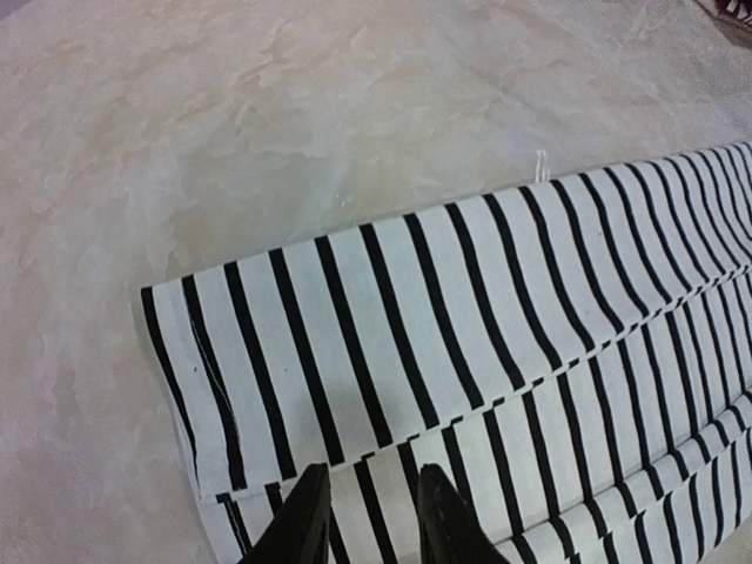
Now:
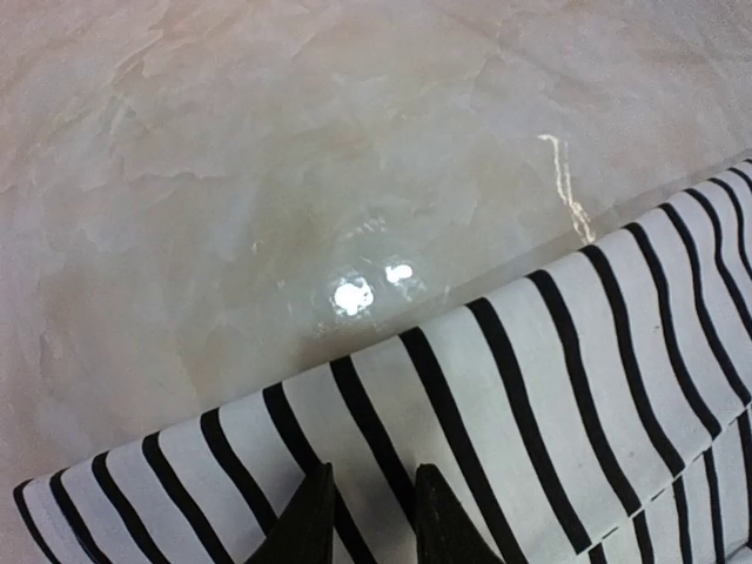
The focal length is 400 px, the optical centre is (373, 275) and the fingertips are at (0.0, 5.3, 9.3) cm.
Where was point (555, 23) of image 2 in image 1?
[542, 76]
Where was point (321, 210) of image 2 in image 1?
[386, 185]
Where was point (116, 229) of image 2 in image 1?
[244, 185]
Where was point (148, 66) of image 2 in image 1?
[264, 79]
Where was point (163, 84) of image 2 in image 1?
[277, 93]
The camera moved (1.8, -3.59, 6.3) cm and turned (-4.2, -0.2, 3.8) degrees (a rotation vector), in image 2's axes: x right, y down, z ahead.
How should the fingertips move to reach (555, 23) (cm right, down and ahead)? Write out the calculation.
Match in image 1: (542, 76)
Lens distortion: too large to triangulate
Depth ≈ 12.6 cm
Right of the camera ≈ 7.3 cm
Down from the camera ≈ -10.0 cm
Offset = (right, down, depth) - fingertips = (7.3, -10.0, 12.6) - (0.0, 5.3, 9.3) = (7.3, -15.3, 3.3) cm
Between the fingers? no
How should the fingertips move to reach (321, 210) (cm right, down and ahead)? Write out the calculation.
Match in image 1: (386, 185)
Lens distortion: small
Corrected for the turn = (386, 185) rotated by (4.2, 0.2, -3.8) degrees = (381, 153)
Shift in x = 381 - 321 = 60 px
Pixels from centre = 381 - 373 = 8 px
Depth = (focal length · move right - pixels from centre · move ahead) / shift = (400 · 1.8 - 8 · 6.3) / 60 = (720 - 50.4) / 60 = 669.6 / 60 = 11.2 cm
Right of the camera = (x - centre x) · depth / focal length = (321 - 373) · 11.2 / 400 = -1.5 cm
Down from the camera = (y - centre y) · depth / focal length = (210 - 275) · 11.2 / 400 = -1.8 cm
Offset = (right, down, depth) - fingertips = (-1.5, -1.8, 11.2) - (0.0, 5.3, 9.3) = (-1.5, -7.1, 1.9) cm
Between the fingers? no
